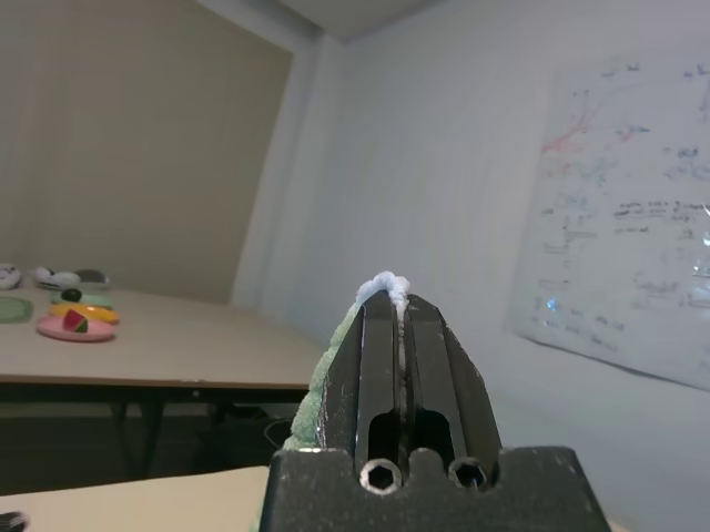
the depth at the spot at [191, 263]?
approximately 218.8 centimeters
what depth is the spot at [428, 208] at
approximately 178.1 centimeters
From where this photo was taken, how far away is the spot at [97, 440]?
approximately 182.7 centimeters
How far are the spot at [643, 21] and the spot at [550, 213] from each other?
approximately 60.6 centimeters
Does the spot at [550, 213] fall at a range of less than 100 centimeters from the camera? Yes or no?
no
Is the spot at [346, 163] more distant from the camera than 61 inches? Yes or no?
yes
